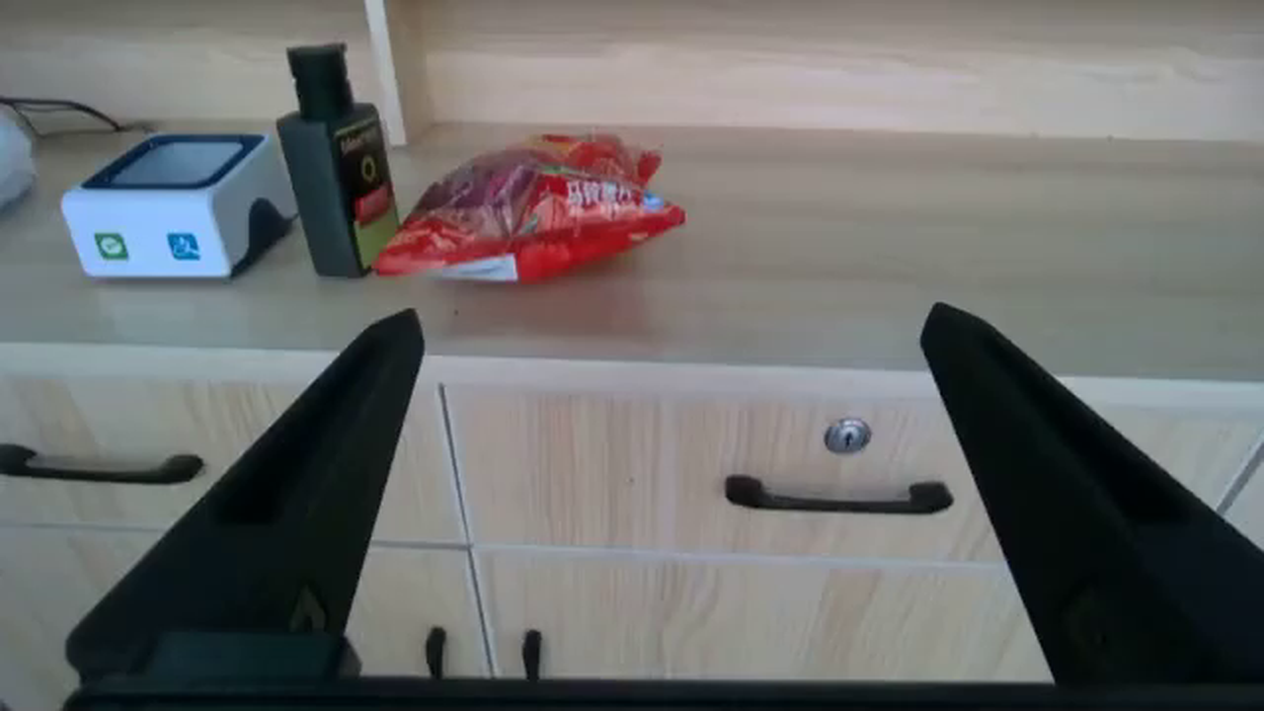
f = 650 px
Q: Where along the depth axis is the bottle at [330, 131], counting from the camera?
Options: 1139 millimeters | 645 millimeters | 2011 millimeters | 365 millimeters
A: 365 millimeters
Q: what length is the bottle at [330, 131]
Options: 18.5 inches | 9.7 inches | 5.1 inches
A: 5.1 inches
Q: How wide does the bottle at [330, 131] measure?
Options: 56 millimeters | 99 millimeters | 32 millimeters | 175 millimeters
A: 56 millimeters
